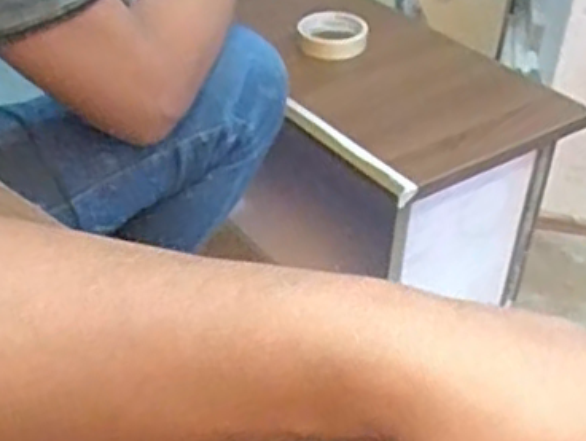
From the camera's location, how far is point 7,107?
2.785ft

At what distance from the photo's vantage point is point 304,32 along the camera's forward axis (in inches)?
47.64

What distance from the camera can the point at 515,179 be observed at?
1.12 meters

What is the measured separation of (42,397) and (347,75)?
0.96m

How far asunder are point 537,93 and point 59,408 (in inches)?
38.80

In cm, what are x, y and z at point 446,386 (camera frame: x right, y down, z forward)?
(3.7, 4.1, 22.2)

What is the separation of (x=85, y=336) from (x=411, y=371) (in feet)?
0.29

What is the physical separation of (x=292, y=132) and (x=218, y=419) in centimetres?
75.6

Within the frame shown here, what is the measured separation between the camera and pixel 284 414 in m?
0.24

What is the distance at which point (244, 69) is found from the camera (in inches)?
32.49

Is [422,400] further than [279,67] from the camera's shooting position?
No

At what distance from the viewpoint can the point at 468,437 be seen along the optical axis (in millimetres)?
220

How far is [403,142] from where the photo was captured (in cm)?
103.5

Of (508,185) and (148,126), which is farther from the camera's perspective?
(508,185)

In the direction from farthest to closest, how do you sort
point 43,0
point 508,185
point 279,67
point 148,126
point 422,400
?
point 508,185 > point 279,67 > point 148,126 > point 43,0 > point 422,400

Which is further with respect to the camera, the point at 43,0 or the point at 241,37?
the point at 241,37

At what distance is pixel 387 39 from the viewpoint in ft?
4.13

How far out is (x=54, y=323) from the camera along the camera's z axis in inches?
9.62

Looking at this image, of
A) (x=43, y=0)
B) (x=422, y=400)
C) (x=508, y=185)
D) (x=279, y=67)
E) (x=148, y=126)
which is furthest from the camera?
(x=508, y=185)

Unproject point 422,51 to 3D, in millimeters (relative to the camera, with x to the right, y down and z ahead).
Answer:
(170, -222, 1211)

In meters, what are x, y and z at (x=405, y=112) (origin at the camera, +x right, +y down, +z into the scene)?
(0.132, -0.128, 1.087)

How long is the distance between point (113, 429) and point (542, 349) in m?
0.12
